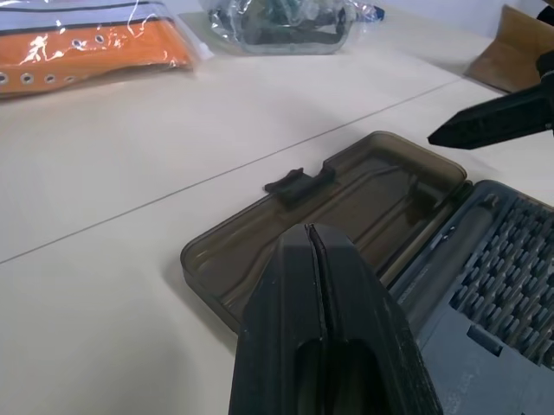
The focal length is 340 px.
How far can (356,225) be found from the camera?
21.1 centimetres

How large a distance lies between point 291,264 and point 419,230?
0.536 feet

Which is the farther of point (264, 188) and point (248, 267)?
point (264, 188)

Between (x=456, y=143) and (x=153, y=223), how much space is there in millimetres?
201

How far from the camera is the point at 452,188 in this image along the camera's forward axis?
0.814 feet

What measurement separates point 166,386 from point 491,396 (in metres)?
0.127

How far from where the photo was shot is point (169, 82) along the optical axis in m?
0.346

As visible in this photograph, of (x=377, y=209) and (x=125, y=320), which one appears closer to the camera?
(x=125, y=320)

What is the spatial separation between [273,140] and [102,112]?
15.1 centimetres

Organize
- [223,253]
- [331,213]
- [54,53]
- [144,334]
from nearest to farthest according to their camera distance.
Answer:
[144,334], [223,253], [331,213], [54,53]

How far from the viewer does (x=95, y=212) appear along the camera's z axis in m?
0.205

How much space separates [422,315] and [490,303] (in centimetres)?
3.7

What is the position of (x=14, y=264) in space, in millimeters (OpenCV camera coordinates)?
(-135, 29, 174)

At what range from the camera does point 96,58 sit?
11.84 inches

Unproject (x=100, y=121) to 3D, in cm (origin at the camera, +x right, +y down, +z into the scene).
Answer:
(-14.6, -7.3, 28.2)

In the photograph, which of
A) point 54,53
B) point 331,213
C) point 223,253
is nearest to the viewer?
point 223,253

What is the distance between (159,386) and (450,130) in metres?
0.221

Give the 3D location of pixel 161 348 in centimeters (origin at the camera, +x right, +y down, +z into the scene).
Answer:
(-5.0, 6.1, 14.7)

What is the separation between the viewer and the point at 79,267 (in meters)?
0.175

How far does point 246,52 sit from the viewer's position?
42.1 cm

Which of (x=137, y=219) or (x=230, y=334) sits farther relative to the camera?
(x=137, y=219)

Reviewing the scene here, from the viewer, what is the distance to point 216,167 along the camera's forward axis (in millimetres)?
249

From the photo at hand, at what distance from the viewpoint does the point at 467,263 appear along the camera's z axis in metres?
0.177
